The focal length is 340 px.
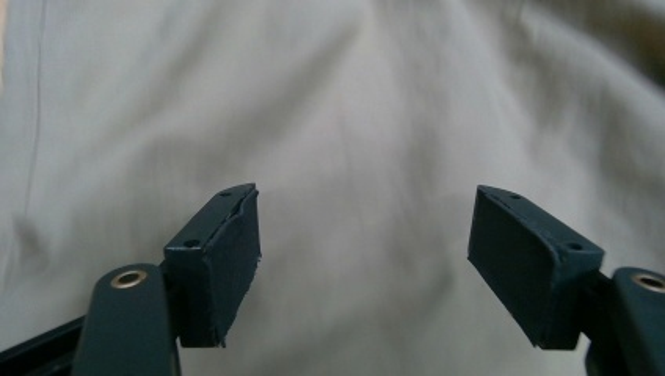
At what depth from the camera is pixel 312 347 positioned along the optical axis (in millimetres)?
107

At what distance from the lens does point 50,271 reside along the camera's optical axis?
110 mm

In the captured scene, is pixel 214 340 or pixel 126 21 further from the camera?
pixel 126 21

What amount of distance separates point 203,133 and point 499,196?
0.11m

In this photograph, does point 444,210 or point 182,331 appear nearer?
point 182,331

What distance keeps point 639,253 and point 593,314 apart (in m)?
0.10

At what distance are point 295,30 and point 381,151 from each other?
8.2 centimetres

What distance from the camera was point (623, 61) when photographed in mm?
188

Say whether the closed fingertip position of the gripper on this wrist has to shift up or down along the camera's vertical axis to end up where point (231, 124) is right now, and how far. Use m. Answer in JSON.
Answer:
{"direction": "up", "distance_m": 0.034}

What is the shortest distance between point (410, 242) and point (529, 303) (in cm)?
5.5

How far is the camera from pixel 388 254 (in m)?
0.12

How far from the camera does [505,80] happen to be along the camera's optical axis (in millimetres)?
176

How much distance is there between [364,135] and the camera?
0.486ft

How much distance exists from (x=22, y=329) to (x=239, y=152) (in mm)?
86

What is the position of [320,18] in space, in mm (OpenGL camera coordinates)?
(-6, 92, -182)

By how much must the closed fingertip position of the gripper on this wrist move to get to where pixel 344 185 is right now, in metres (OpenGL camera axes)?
(-0.005, 0.009, -0.022)

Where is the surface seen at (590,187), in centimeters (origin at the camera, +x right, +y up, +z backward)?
(11.5, 0.1, -15.1)

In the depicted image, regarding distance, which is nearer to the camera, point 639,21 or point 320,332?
point 320,332

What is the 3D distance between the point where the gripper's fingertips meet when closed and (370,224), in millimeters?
17

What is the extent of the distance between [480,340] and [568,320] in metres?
0.05

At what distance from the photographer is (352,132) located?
0.15 metres

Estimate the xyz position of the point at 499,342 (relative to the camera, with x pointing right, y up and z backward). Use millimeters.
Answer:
(56, -52, -113)

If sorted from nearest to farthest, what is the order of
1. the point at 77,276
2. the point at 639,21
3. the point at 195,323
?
1. the point at 195,323
2. the point at 77,276
3. the point at 639,21

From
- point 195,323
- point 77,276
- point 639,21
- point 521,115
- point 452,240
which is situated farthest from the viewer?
point 639,21

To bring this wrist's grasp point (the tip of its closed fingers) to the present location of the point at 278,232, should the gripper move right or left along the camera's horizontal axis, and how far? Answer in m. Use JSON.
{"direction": "left", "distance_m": 0.029}

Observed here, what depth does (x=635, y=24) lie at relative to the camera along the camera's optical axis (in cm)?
19.6

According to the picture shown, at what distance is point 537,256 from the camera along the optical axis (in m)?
0.07
